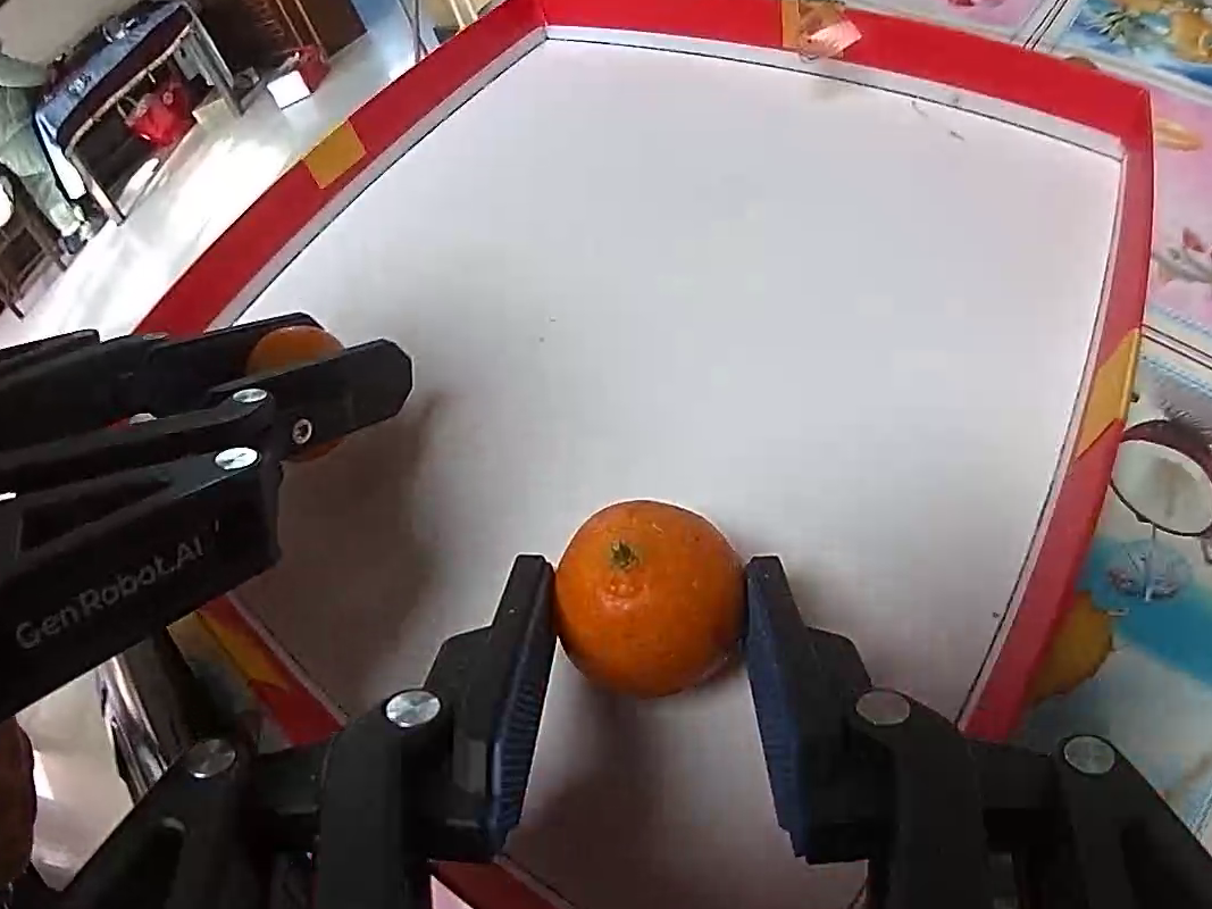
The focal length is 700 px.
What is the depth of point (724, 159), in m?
0.21
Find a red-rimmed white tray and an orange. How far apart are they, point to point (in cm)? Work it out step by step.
Red-rimmed white tray: pixel (822, 306), depth ≈ 17.0 cm
Orange: pixel (645, 582), depth ≈ 10.2 cm
Difference across the image ≈ 6.7 cm
Depth difference = 17.0 - 10.2 = 6.8 cm
Straight-line distance = √(difference across the image² + depth difference²) = √(6.7² + 6.8²) = 9.5 cm
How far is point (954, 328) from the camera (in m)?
0.16
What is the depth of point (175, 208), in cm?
244.2
